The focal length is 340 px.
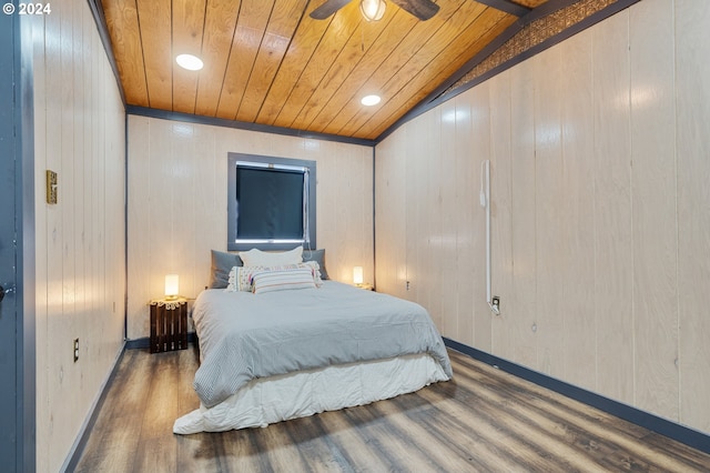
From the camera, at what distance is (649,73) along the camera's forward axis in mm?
1941

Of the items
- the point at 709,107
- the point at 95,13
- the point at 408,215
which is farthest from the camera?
the point at 408,215

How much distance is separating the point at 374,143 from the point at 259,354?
3479mm

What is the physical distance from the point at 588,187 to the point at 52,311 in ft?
9.53

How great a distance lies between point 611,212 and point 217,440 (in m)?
2.66

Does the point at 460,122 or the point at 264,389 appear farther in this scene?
the point at 460,122

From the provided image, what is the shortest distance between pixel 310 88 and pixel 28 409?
3075mm

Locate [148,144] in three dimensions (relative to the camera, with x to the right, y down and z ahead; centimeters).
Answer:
(-213, -94, 355)

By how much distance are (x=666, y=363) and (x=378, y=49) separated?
2874mm

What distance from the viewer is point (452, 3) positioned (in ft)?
8.04

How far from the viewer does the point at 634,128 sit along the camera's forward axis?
2.01m

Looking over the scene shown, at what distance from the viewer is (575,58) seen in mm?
2324

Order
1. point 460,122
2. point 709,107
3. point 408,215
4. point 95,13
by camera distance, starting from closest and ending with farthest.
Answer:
point 709,107
point 95,13
point 460,122
point 408,215

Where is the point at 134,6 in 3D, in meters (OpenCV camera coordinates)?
(-1.41, -1.47, 2.21)

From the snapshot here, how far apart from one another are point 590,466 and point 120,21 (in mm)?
3775

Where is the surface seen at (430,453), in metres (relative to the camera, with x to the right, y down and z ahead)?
(0.39, 1.10, 1.76)

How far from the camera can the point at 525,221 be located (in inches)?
105

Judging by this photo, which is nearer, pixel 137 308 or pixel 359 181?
pixel 137 308

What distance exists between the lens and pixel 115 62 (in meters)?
2.74

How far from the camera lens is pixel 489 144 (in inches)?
117

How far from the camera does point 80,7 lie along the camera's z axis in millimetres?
1769

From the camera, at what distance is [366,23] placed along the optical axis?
2.56 meters

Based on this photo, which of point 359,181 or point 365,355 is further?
point 359,181
